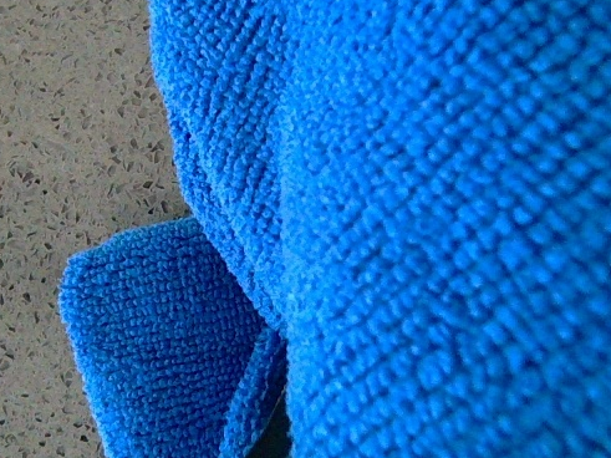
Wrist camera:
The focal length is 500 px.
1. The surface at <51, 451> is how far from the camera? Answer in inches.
Roughly 4.8in.
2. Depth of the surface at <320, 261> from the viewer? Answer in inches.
Roughly 2.6in.
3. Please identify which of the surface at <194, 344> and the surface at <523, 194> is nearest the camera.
The surface at <523, 194>.
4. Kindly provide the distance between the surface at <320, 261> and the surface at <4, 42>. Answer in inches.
Roughly 4.9in.
